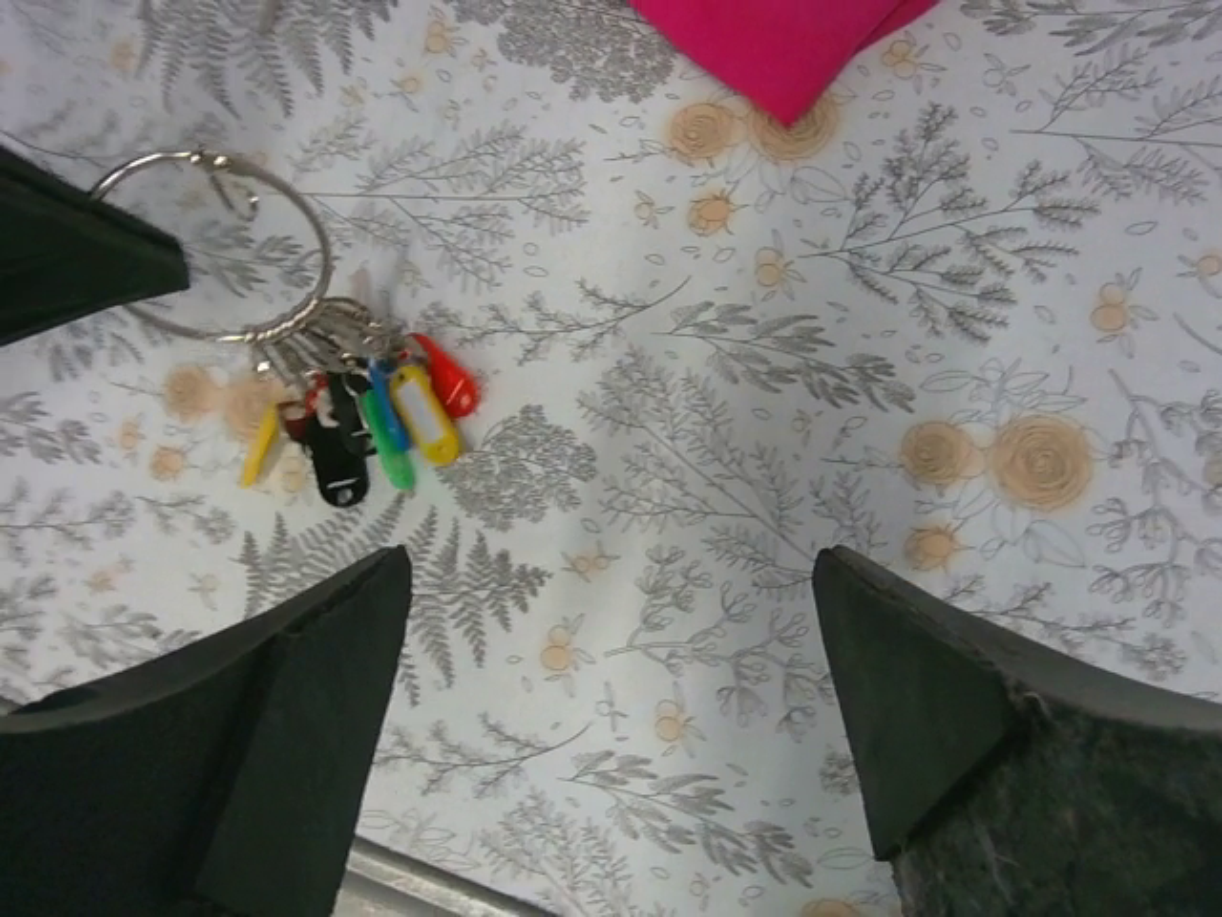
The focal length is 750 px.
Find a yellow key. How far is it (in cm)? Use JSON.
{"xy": [417, 405], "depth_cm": 33.9}
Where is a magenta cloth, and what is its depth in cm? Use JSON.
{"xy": [778, 52], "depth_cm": 31.9}
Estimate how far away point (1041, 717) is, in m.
0.071
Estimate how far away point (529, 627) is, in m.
0.336
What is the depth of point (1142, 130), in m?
0.304
